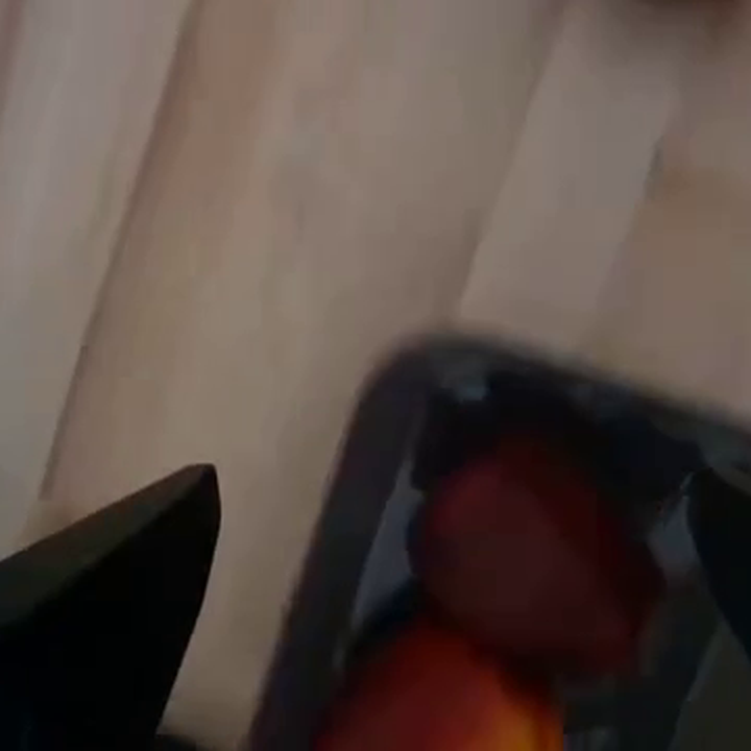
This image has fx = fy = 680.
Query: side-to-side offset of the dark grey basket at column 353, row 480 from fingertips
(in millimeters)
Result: 30 millimeters to the left.
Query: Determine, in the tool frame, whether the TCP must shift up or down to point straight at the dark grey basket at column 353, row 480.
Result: Down.
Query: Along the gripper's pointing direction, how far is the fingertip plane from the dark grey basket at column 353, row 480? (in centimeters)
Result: 14.2 centimeters.
